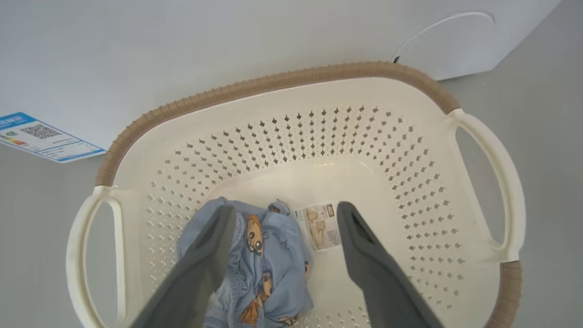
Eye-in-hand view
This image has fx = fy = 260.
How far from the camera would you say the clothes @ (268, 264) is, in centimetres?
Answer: 23.8
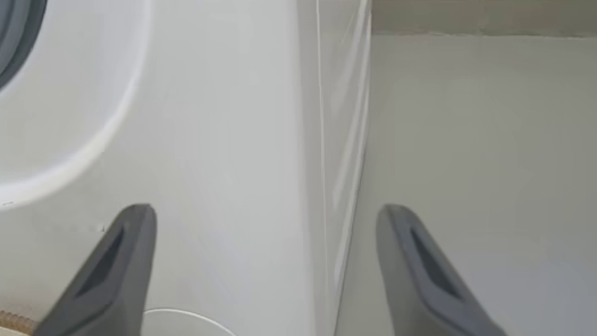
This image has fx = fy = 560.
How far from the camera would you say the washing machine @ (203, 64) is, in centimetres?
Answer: 27.0
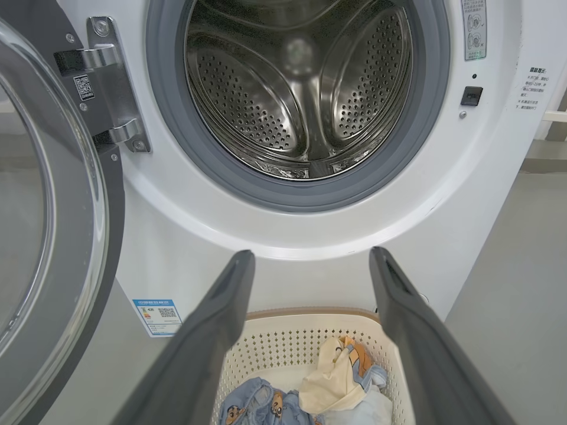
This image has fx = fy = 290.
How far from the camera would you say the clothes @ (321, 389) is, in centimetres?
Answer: 40.0
